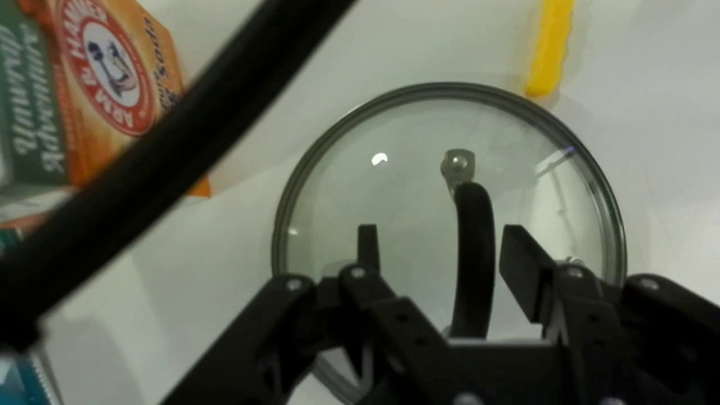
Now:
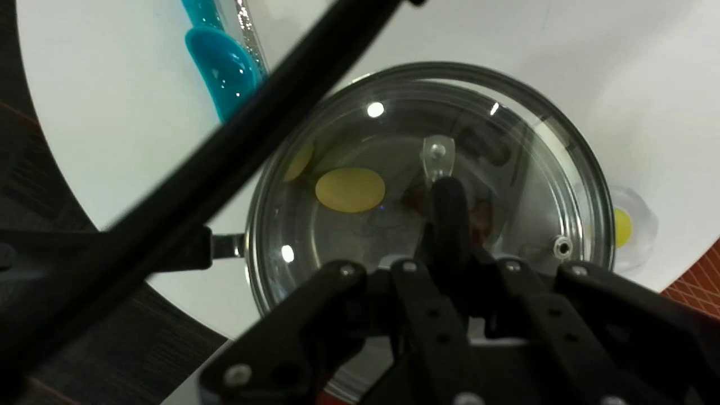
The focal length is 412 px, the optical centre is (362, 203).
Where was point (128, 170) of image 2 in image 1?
out of view
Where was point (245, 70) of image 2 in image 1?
out of view
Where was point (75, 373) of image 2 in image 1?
out of view
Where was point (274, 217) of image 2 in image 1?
moved
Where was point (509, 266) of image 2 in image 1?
on the gripper
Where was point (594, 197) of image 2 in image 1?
moved
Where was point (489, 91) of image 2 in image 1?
moved
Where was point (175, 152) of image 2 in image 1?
out of view
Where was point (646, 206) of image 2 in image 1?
out of view
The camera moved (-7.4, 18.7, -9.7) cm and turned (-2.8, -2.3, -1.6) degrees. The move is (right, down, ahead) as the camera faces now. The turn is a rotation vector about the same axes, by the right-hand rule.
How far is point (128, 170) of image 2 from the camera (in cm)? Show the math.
Match in image 1: out of view, so can't triangulate
Depth by eye ≈ 33.0 cm
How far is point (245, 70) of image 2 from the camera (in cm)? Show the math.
Match in image 1: out of view, so can't triangulate
Depth by eye ≈ 29.6 cm
